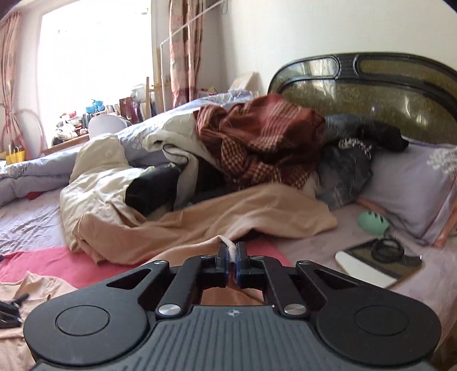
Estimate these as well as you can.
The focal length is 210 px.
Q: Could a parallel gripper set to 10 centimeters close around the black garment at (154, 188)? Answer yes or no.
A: yes
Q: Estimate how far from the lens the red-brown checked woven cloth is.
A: 53.9 centimeters
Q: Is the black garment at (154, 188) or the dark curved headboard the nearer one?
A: the black garment
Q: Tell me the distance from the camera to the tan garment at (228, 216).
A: 44.8 centimeters
